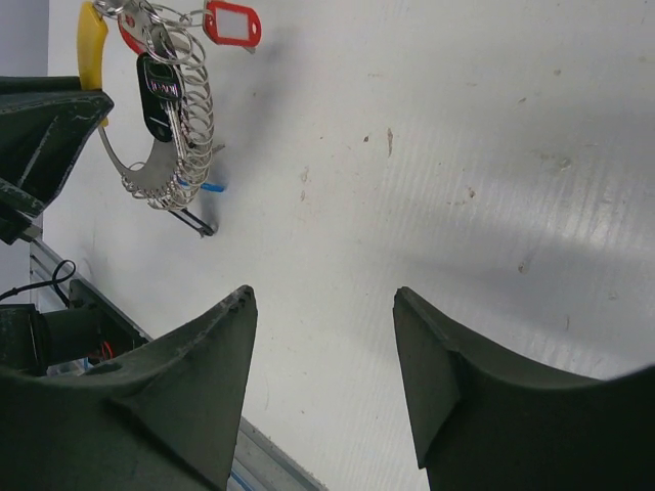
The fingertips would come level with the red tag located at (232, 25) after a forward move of one hundred sixty-nine millimetres.
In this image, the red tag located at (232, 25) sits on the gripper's left.
